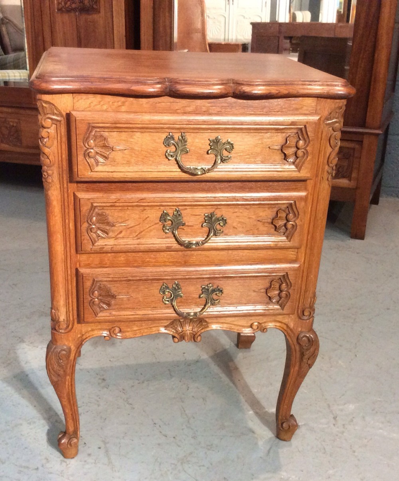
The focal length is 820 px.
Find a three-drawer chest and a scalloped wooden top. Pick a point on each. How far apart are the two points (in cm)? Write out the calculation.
Three-drawer chest: pixel (183, 200), depth ≈ 138.2 cm
Scalloped wooden top: pixel (180, 75), depth ≈ 133.5 cm
Gap in the image plane ≈ 20.1 cm
Depth gap = 138.2 - 133.5 = 4.7 cm
Total distance = √(gap in the image plane² + depth gap²) = √(20.1² + 4.7²) = 20.6 cm
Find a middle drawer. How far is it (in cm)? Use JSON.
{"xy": [191, 216], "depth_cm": 139.7}
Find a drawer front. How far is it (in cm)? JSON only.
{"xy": [191, 148], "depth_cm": 134.8}
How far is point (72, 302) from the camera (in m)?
1.423
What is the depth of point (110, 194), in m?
1.360
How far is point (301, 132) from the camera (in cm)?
136.3
